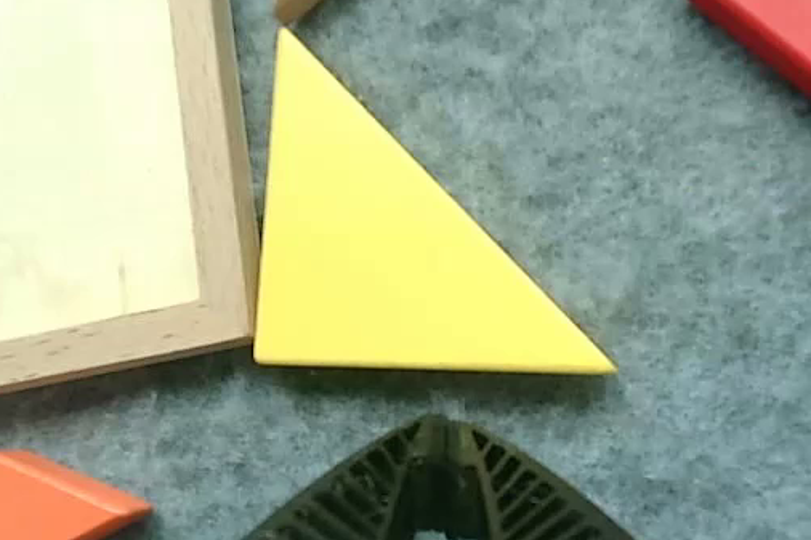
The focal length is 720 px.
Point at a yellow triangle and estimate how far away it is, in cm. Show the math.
Position in the image: (379, 274)
Edge pixels: (281, 363), (451, 198)
Apparent size = sqrt((451 - 281)^2 + (363 - 198)^2) = 237 px
Actual size: about 4.4 cm
Distance from the camera = focal length * actual size / apparent size = 720 * 4.4 / 237 = 13.4 cm
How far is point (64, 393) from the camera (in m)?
0.152
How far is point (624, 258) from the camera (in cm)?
13.6
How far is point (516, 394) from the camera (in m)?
0.136
